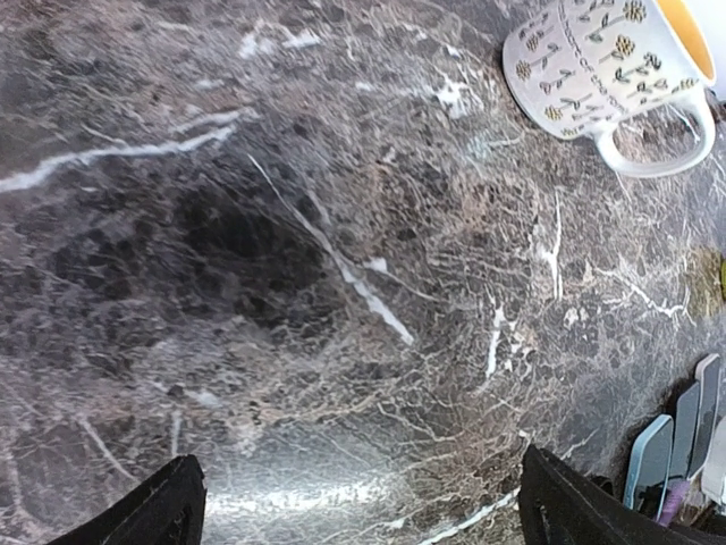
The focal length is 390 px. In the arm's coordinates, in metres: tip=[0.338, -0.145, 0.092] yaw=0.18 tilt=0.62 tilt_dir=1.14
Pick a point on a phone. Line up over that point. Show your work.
Phone: at (643, 496)
Going straight down, the gripper lands at: (294, 409)
Error right in the image ≈ 0.313 m
Error up in the image ≈ -0.146 m
Image right, in the arm's axes = (cos(yaw), sin(yaw)) = (cos(0.18), sin(0.18)) = (0.984, 0.179)
Image up, in the arm's axes = (-sin(yaw), cos(yaw)) = (-0.179, 0.984)
Move = error right × image right + error up × image up = 0.313 × (0.984, 0.179) + (-0.146) × (-0.179, 0.984) = (0.334, -0.088) m
Goal = tip + move = (0.338, -0.145) + (0.334, -0.088) = (0.672, -0.233) m
Length of the move = √(0.334² + (-0.088)²) = 0.345 m
Lined up to begin with (within 0.02 m)? 0.345 ≥ 0.02, so no
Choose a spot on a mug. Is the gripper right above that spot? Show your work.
Mug: at (591, 63)
Going straight down, the gripper lands at: (294, 409)
Error right in the image ≈ 0.138 m
Error up in the image ≈ 0.169 m
Image right, in the arm's axes = (cos(yaw), sin(yaw)) = (cos(0.18), sin(0.18)) = (0.984, 0.179)
Image up, in the arm's axes = (-sin(yaw), cos(yaw)) = (-0.179, 0.984)
Move = error right × image right + error up × image up = 0.138 × (0.984, 0.179) + 0.169 × (-0.179, 0.984) = (0.106, 0.191) m
Goal = tip + move = (0.338, -0.145) + (0.106, 0.191) = (0.444, 0.046) m
Length of the move = √(0.106² + 0.191²) = 0.218 m
Lined up (within 0.02 m)? 0.218 ≥ 0.02, so no
